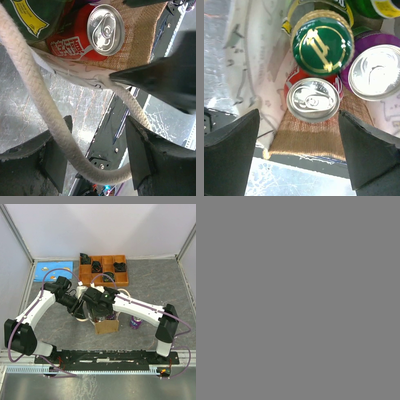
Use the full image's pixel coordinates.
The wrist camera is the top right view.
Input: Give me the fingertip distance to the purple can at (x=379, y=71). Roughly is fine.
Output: 8 cm
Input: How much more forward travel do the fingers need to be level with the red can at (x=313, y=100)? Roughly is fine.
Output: 2 cm
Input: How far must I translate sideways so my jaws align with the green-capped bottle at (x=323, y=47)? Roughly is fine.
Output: Right: 1 cm
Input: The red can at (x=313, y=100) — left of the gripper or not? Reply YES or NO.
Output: NO
